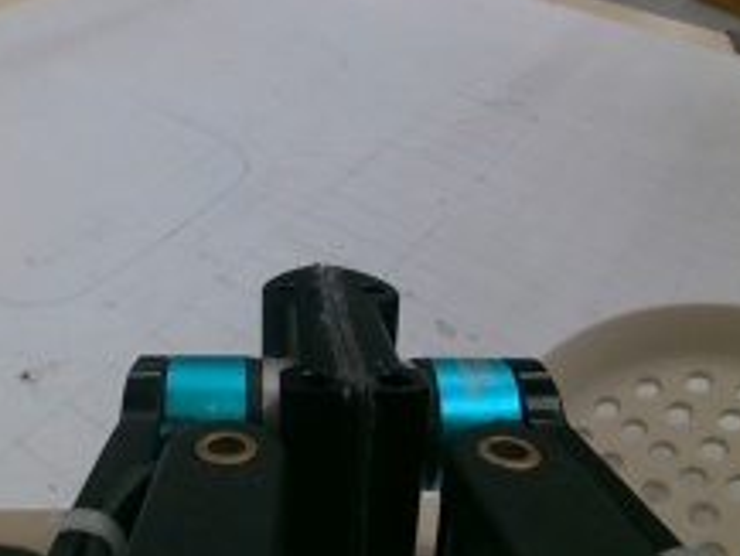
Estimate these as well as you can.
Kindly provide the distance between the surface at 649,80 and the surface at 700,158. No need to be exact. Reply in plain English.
4 in or so.
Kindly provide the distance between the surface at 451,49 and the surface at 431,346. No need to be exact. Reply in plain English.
11 in or so.
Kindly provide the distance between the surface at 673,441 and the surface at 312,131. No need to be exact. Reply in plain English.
9 in or so.
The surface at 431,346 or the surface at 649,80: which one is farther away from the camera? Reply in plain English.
The more distant is the surface at 649,80.
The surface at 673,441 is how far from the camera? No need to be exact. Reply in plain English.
About 8 in from the camera.
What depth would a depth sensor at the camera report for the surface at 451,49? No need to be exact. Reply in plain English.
About 19 in.
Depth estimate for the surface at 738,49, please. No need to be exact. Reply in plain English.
The camera is 24 in from the surface at 738,49.
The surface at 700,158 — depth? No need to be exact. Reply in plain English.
It's 16 in away.
